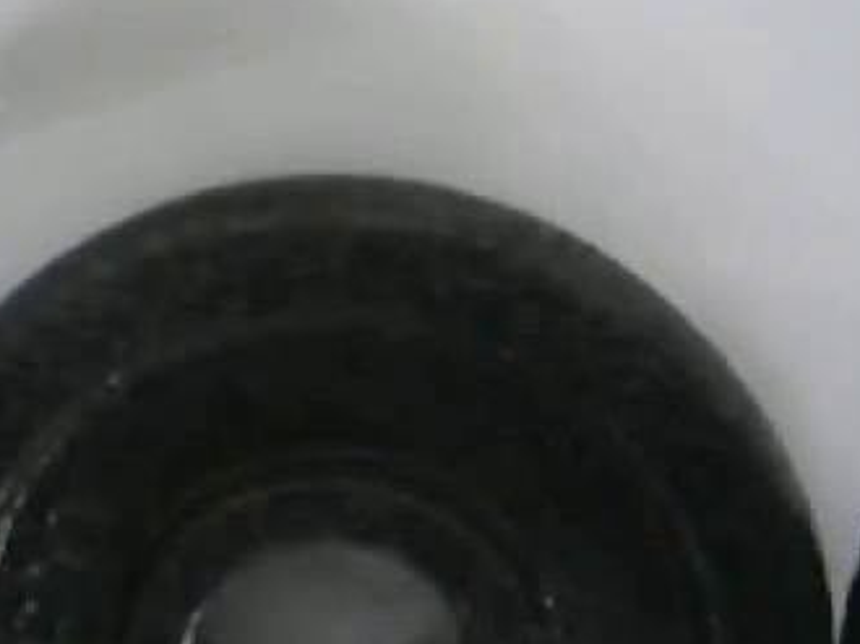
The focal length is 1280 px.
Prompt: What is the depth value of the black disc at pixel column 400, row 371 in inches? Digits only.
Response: 4.5

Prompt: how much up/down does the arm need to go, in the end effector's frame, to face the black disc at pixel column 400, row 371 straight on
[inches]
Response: 0.9 up

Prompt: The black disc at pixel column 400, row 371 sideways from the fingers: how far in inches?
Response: 0.4 right

